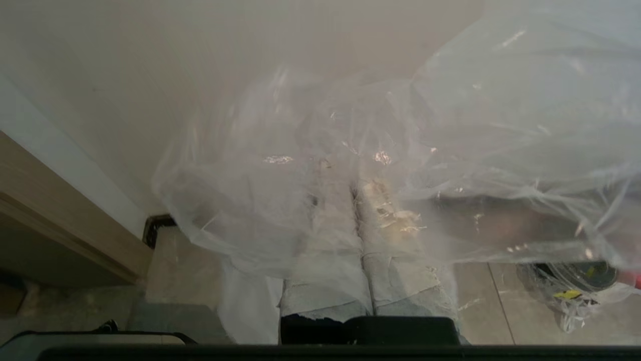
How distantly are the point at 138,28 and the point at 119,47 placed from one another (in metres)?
0.04

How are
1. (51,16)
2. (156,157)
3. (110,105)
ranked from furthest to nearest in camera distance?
(156,157) > (110,105) > (51,16)

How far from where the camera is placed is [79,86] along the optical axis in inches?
18.55

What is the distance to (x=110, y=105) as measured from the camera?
503 mm

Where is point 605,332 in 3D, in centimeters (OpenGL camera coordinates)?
(56.2, -29.8, -63.1)

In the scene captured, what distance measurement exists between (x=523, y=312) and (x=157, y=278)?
31.52 inches

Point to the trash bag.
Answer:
(400, 151)

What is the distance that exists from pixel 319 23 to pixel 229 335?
0.61 metres

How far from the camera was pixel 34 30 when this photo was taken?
40.0cm

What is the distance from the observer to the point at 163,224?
819mm

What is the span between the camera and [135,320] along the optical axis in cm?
69.4

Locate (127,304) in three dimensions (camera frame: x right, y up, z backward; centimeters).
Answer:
(-43.1, -27.3, -71.5)

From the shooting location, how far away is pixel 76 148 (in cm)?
57.6

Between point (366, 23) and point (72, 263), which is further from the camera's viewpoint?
point (72, 263)

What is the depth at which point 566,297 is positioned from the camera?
26.27 inches

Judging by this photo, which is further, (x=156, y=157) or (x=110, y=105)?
(x=156, y=157)

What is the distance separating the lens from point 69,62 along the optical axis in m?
0.44

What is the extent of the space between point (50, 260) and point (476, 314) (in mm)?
839
